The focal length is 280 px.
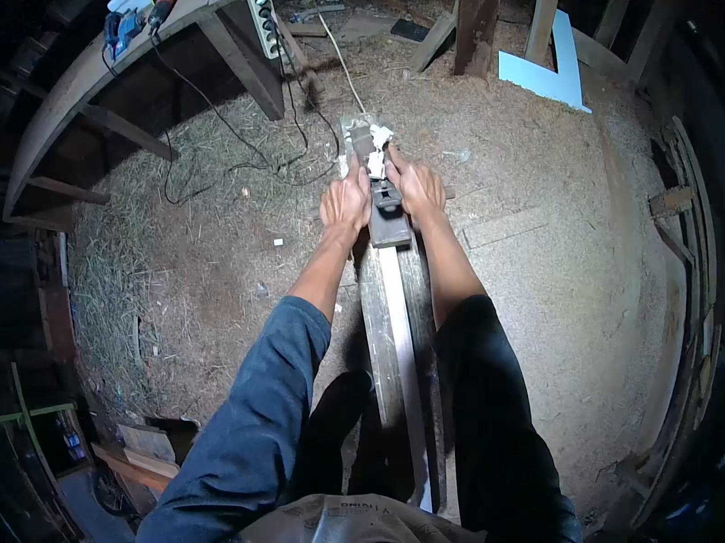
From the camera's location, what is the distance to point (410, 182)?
0.451 m

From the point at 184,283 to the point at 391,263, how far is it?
3.661 feet

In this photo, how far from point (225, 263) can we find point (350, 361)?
70.5 centimetres

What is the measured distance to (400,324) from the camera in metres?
0.514

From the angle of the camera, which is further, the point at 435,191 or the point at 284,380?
the point at 435,191

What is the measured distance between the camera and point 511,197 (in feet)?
3.474

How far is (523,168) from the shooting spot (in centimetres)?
104.9

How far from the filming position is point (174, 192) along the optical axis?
1161 mm

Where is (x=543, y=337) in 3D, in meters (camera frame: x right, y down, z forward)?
(0.793, 0.289, 1.015)

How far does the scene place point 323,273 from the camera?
1.257 ft

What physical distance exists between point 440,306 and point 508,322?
2.876 feet

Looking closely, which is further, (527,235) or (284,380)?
(527,235)

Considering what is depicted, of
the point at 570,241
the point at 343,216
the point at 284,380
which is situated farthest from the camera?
the point at 570,241

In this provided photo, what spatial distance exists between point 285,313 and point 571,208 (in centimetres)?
133.7

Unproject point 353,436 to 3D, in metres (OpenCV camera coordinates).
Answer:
(-0.036, 0.778, 1.150)

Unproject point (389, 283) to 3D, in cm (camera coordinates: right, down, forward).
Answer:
(5.0, 2.2, 51.9)

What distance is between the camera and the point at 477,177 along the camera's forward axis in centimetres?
107.8

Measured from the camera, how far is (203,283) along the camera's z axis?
116.1 cm

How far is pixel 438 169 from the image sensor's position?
108.5 centimetres

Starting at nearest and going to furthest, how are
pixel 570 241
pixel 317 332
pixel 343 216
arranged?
1. pixel 317 332
2. pixel 343 216
3. pixel 570 241

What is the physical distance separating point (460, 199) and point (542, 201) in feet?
1.355

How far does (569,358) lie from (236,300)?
5.152 feet
